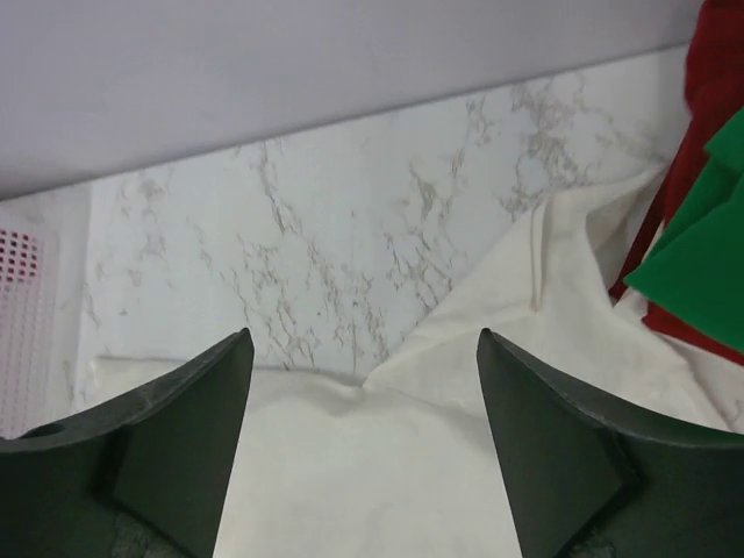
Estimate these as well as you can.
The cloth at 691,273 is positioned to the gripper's right.
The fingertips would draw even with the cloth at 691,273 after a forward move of two inches.
